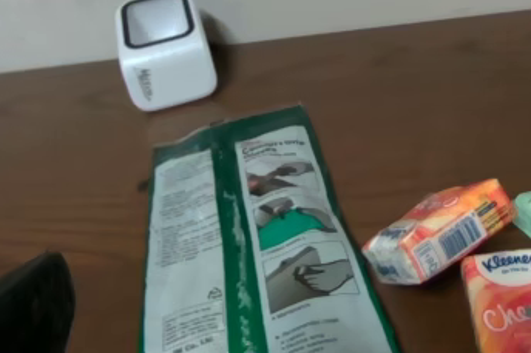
Along the tool axis, the barcode seen at (463,235) sits beyond the tool tip by 13.9 centimetres.
To line up with the barcode seen at (463,235), the gripper must shift right.
